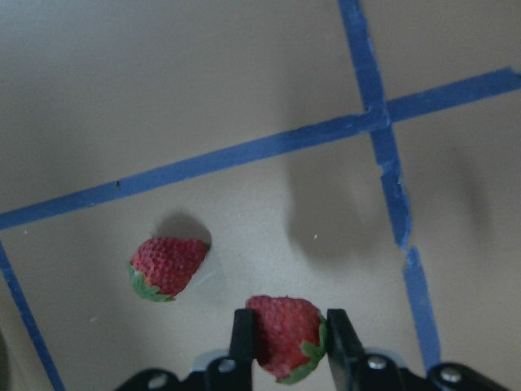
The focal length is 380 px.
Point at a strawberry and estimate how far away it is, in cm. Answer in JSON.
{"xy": [164, 265], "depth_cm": 18.1}
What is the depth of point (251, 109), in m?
0.180
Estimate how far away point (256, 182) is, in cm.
18.8
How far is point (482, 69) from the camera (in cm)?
15.4
